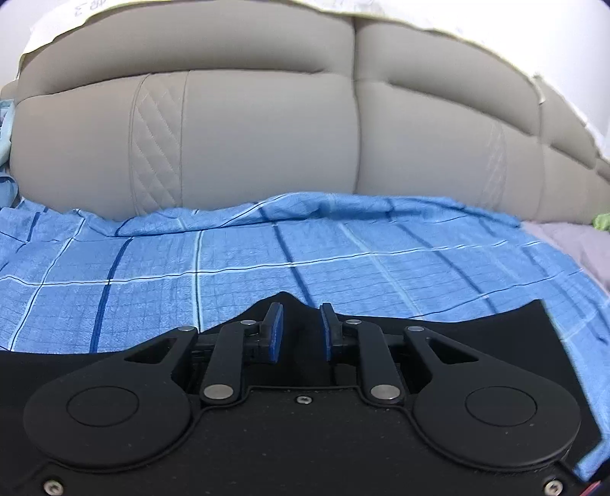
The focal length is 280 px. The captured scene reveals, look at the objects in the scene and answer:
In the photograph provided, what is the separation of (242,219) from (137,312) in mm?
202

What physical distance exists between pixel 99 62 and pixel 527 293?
759 millimetres

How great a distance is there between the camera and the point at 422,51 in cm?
45.6

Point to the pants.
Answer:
(287, 304)

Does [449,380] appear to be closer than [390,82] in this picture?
Yes

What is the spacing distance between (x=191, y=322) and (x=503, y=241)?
0.518 m

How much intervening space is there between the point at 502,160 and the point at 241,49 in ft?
2.006

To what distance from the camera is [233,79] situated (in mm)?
391

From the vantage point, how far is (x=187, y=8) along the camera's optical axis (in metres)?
0.327

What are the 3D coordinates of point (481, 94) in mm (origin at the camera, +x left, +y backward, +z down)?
(-415, -511, -339)

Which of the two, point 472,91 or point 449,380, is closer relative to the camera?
point 449,380

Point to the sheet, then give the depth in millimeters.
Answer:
(229, 252), 327 millimeters

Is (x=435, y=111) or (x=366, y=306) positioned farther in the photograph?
(x=435, y=111)

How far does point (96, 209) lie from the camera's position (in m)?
0.363

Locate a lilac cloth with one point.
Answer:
[564, 237]

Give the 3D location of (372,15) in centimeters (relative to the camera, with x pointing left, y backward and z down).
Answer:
(-13.6, -42.6, -44.6)

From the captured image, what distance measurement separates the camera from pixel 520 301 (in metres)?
0.283

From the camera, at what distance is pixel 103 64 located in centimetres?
32.2

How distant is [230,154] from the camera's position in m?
0.401

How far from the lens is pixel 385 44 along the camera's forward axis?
0.449 metres

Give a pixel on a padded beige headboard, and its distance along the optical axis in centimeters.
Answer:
(267,134), 41.3 centimeters
